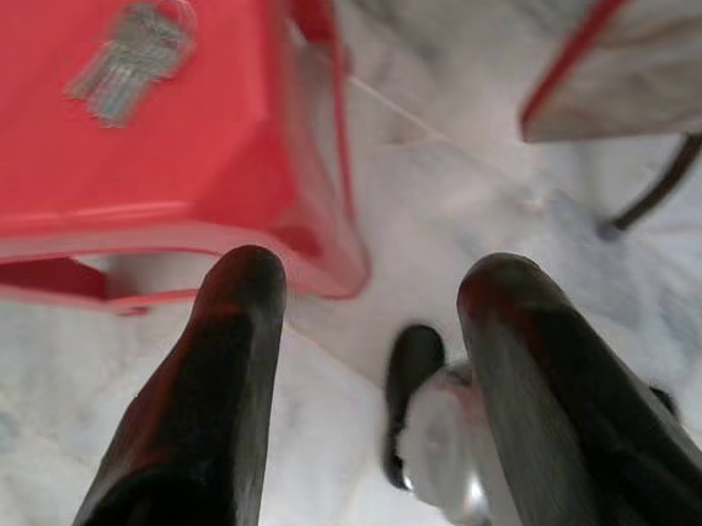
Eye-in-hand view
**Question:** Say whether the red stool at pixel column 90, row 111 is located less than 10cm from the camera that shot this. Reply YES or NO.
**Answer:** NO.

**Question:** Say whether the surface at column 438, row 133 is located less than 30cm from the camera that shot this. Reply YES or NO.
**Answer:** NO.

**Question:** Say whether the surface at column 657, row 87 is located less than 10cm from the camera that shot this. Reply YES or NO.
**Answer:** NO.

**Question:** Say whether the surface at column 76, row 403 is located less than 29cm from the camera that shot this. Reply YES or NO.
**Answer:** NO.

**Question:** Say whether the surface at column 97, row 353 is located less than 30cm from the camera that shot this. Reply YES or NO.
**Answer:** NO.

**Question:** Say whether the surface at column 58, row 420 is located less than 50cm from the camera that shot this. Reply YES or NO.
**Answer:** NO.

